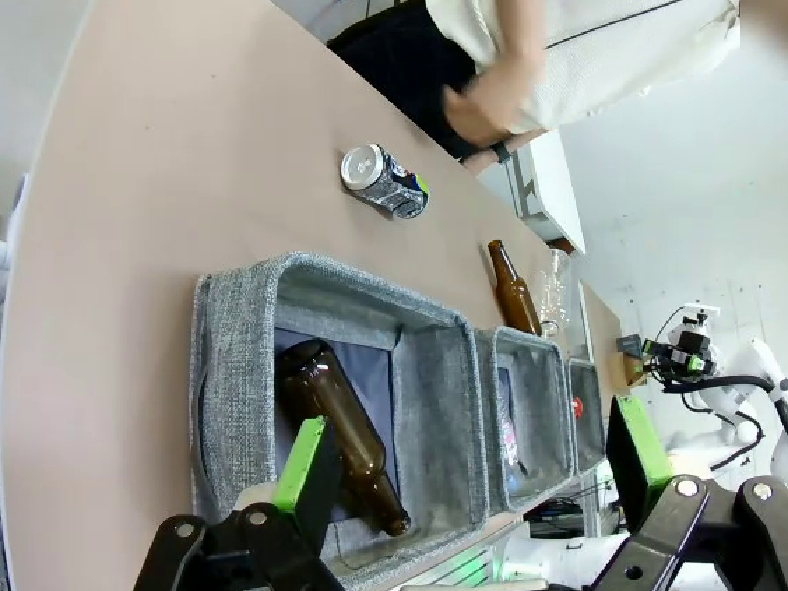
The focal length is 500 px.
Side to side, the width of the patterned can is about 0.049m.
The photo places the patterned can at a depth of 0.501m.
